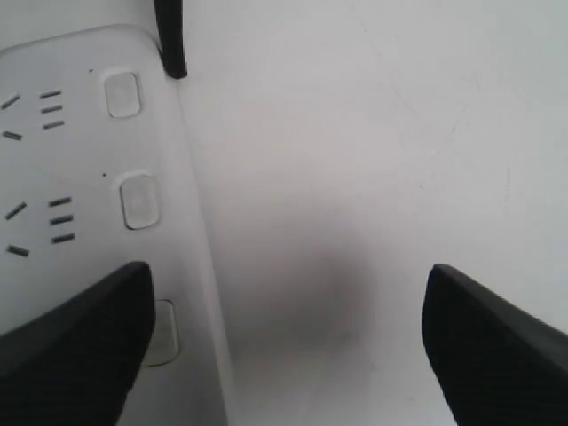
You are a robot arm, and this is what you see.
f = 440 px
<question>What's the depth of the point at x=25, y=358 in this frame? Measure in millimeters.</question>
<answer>68 millimeters</answer>
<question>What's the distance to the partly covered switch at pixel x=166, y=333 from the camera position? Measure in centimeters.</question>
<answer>13.3 centimeters</answer>
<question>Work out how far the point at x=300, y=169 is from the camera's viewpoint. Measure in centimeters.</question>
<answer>17.7 centimeters</answer>
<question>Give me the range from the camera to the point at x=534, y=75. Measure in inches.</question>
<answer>7.4 inches</answer>
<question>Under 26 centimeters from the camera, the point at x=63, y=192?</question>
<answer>yes</answer>
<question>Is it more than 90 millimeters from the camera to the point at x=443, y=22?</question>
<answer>yes</answer>
